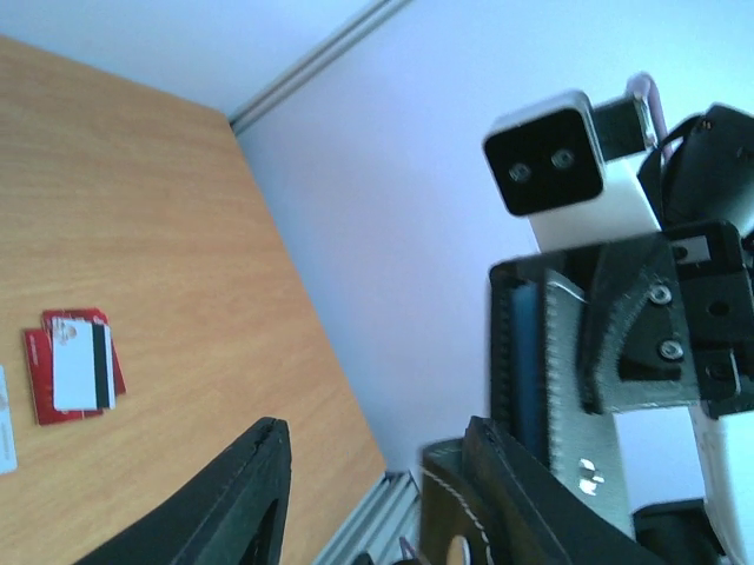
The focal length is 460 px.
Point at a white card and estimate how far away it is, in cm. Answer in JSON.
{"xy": [83, 346], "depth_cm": 42.9}
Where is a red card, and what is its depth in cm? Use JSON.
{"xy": [90, 314], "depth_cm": 45.2}
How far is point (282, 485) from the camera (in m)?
0.097
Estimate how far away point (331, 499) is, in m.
0.630
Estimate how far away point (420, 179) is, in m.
0.763
